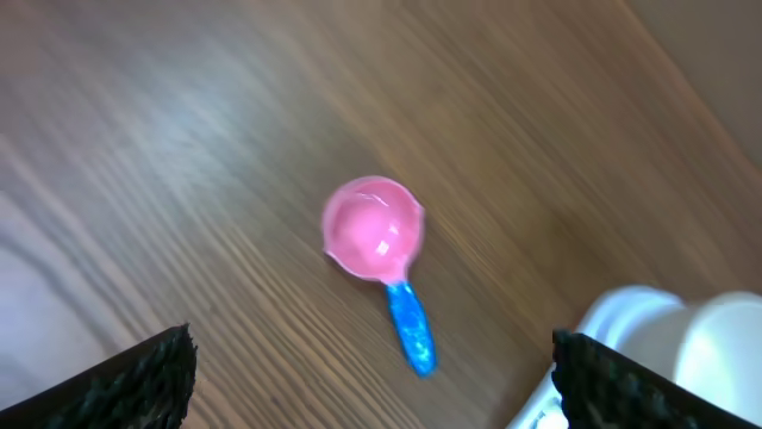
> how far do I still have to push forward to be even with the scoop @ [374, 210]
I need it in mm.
205 mm
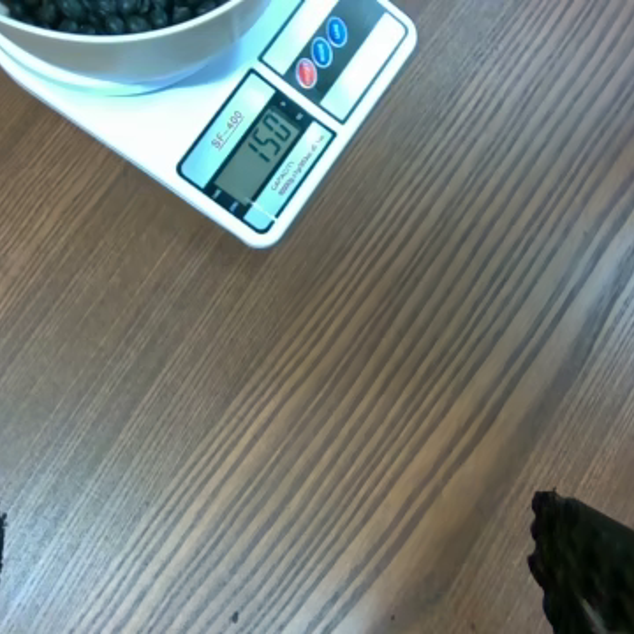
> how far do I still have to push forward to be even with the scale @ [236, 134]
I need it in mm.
226 mm
